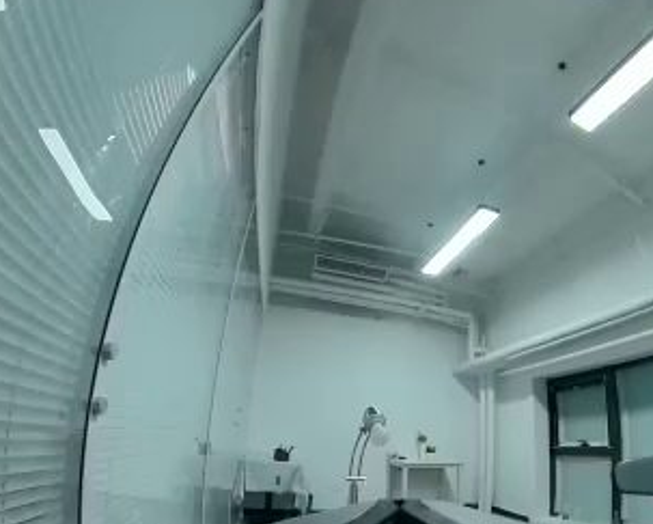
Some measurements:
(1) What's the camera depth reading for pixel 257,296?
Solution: The camera is 10.2 ft from pixel 257,296.
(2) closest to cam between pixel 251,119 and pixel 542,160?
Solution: Pixel 251,119 sits closer.
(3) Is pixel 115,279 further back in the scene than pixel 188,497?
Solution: no
